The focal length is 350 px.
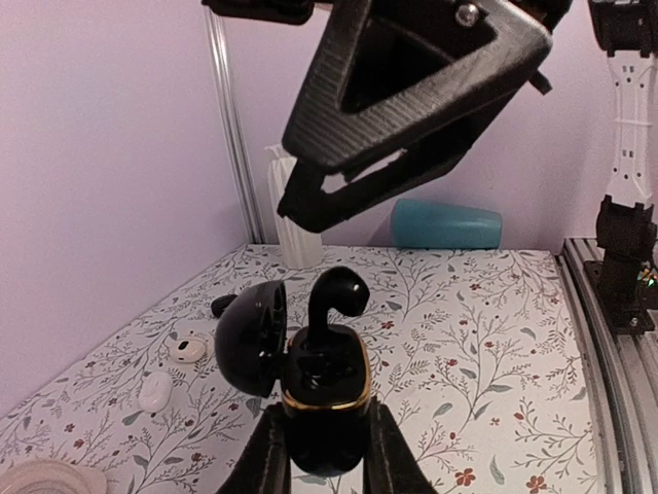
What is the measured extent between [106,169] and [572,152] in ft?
2.826

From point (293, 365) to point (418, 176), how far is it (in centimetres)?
8.7

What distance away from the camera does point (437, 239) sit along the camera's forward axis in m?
0.652

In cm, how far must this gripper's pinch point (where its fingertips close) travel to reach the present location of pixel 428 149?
10.6

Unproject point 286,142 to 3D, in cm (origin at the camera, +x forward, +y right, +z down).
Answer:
(7.8, -0.9, -2.3)

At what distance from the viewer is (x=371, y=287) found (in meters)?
0.574

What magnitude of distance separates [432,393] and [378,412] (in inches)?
11.86

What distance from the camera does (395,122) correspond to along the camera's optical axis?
7.7 cm

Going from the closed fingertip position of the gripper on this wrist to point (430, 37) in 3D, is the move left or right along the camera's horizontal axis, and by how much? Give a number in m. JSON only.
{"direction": "right", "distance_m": 0.032}

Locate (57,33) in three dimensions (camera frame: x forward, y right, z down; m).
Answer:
(0.397, -0.453, -0.351)

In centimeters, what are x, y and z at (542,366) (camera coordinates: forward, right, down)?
(32.7, 24.4, 14.1)

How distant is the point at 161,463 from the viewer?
0.285 meters

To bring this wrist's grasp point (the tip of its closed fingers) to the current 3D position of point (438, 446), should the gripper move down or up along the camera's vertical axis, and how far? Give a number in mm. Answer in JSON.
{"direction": "down", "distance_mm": 134}

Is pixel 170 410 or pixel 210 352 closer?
pixel 170 410

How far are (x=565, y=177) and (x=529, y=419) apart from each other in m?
0.499

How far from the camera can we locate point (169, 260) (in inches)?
26.38

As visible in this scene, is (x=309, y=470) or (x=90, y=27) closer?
(x=309, y=470)

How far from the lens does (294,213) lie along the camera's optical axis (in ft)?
0.389

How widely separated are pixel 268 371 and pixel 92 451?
401mm

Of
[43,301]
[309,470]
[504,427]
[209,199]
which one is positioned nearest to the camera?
[309,470]

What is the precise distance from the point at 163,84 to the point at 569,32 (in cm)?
80.5

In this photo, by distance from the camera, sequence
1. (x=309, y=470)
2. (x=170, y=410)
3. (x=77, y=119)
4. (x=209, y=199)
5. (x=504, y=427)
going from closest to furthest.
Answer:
(x=309, y=470) → (x=504, y=427) → (x=170, y=410) → (x=77, y=119) → (x=209, y=199)

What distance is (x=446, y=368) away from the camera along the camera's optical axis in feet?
1.199

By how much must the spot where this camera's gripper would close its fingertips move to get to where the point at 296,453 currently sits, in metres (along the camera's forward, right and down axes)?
(-0.024, -0.007, -0.004)

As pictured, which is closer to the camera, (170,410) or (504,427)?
(504,427)

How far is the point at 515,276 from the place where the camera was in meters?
0.518

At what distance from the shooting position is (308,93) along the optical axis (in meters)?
0.079
